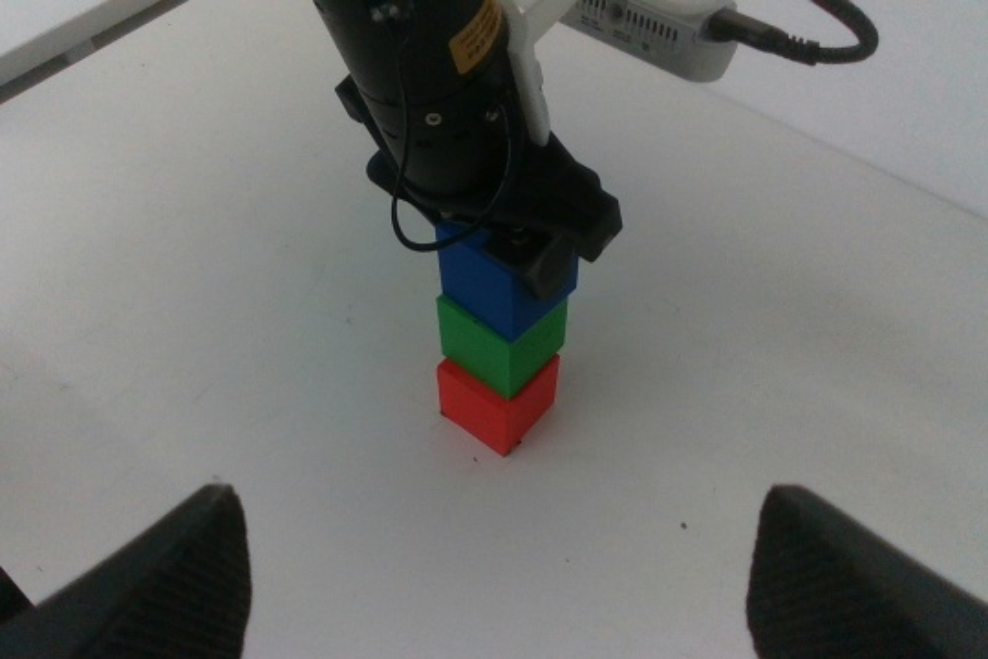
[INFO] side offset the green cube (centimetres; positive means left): -1.7
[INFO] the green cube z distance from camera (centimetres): 41.3
